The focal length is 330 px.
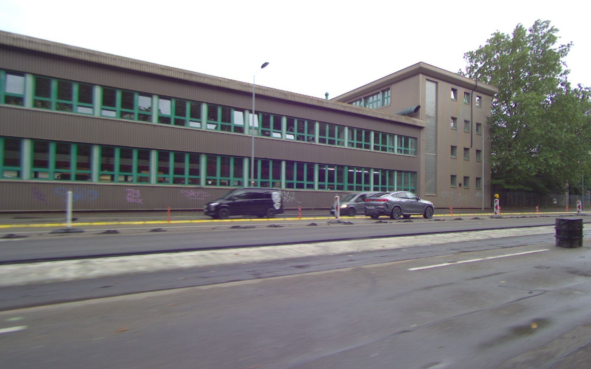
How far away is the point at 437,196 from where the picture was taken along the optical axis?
40622 mm

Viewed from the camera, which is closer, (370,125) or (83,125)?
(83,125)

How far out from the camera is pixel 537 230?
49.3ft

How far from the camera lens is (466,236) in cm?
1203

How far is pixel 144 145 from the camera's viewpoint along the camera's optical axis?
2384 centimetres

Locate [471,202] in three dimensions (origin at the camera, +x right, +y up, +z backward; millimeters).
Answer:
(24094, -2353, -44414)

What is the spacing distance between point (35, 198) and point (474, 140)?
4811cm

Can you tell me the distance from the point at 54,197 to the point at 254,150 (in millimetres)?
14243

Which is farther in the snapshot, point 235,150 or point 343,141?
point 343,141

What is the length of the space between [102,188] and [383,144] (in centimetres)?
3301

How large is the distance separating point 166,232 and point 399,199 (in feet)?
46.8

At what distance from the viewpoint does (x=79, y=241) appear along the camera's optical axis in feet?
25.0

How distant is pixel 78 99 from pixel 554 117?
2282 inches

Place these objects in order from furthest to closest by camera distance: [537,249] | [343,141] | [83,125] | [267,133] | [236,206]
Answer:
[267,133]
[343,141]
[83,125]
[236,206]
[537,249]

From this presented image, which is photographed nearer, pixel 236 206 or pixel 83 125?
pixel 236 206

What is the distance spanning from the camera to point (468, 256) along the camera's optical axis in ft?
25.4

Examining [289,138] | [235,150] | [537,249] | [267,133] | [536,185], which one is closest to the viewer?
[537,249]

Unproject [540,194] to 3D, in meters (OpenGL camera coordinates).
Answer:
(40.91, -1.64, -54.16)

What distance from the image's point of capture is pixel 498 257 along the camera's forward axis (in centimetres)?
770

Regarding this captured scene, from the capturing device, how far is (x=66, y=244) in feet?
23.6

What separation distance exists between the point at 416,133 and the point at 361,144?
8.68 metres

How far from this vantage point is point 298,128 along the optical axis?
3442cm

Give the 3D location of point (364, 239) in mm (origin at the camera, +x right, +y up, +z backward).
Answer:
(2208, -1669, -10316)
